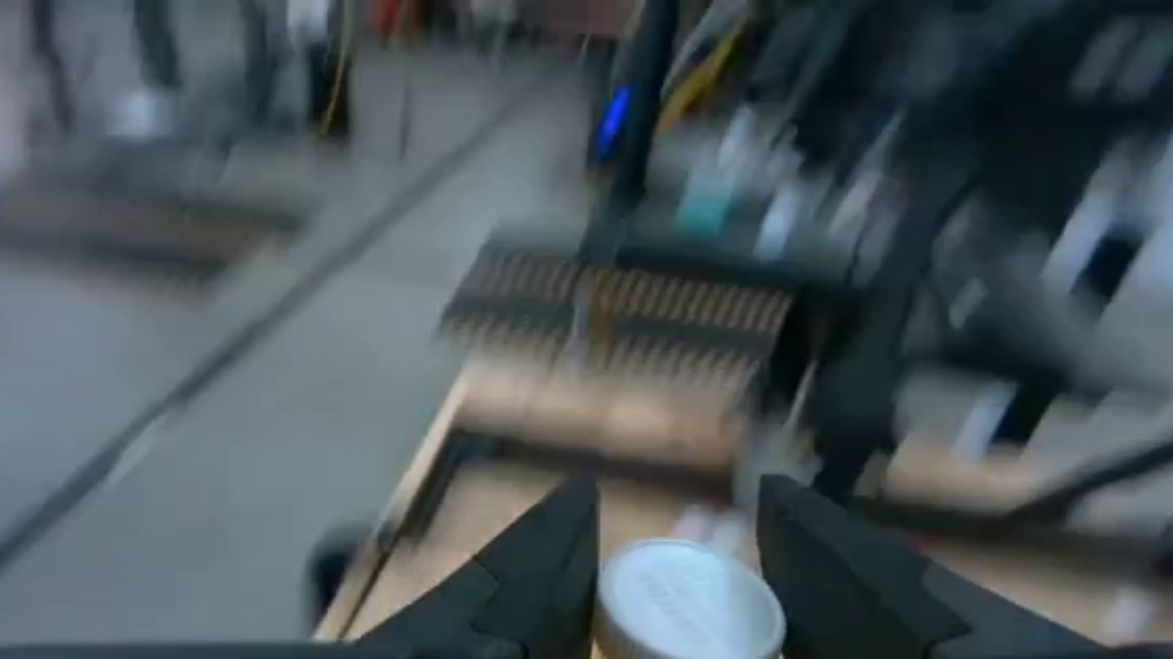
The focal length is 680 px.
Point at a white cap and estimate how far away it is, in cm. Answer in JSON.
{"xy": [689, 620], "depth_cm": 8.8}
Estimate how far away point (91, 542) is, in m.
1.518
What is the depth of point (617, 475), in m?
0.674
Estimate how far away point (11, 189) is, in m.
2.910
